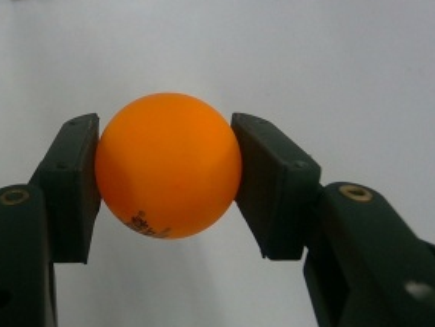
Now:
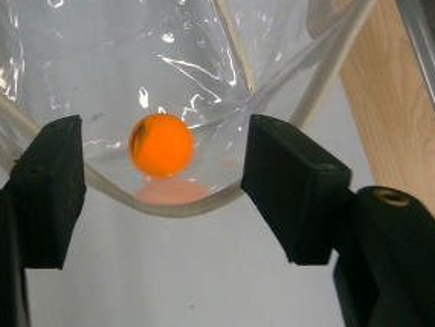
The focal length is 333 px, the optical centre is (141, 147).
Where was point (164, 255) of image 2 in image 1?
[255, 83]
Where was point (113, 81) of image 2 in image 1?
out of view
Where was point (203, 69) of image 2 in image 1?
out of view
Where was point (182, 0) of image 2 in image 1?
out of view
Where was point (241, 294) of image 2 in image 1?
[394, 130]
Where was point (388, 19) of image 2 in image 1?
out of view
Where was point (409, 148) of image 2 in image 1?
out of view
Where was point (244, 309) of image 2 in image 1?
[403, 154]
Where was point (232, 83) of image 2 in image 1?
out of view
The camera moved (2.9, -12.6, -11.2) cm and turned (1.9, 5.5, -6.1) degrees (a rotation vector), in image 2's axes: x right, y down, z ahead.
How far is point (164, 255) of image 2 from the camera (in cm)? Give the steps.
Match in image 1: (255, 83)
Lens distortion: small
With the camera's turn undone = (255, 83) rotated by (-1.9, -5.5, 6.1) degrees = (225, 106)
Disparity in y = 106 − 255 = -149 px
Pixels from centre = 106 − 147 = -41 px
Depth = (focal length × move down − pixels from centre × move ahead) ÷ disparity = (333 × (-12.6) − (-41) × (-11.2)) ÷ (-149) = (-4195.8 − 459.2) ÷ (-149) = -4655 ÷ (-149) = 31.2 cm
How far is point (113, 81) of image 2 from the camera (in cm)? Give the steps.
Match in image 1: out of view, so can't triangulate
Depth by eye ≈ 32.8 cm
